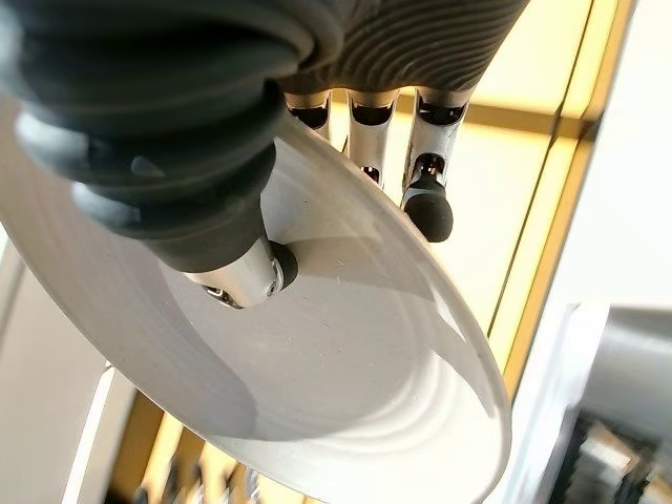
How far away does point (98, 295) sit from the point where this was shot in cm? 18.6 cm.
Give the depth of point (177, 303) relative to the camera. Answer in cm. 19.3 cm.
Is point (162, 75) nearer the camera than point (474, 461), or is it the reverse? Point (162, 75).
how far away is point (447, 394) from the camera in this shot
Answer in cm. 13.3 cm.
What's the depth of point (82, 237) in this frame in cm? 16.6 cm.
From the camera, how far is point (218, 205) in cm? 6.5 cm.
